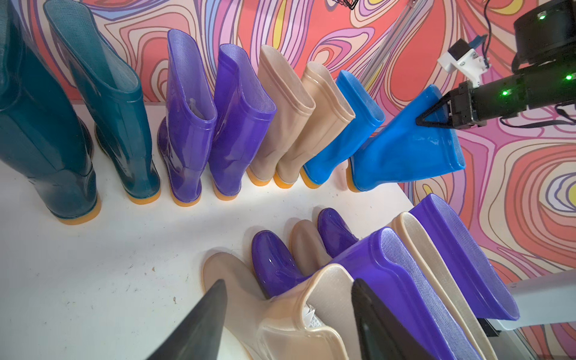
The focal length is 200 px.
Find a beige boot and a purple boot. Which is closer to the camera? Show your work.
Beige boot: pixel (333, 114), depth ≈ 38.3 cm
Purple boot: pixel (189, 123), depth ≈ 24.2 cm
Comparison: 24.2 < 38.3
Closer to the camera: purple boot
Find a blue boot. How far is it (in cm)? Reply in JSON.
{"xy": [411, 153], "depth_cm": 44.5}
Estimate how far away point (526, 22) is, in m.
0.295
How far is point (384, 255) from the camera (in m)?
0.221
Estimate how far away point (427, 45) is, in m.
0.682
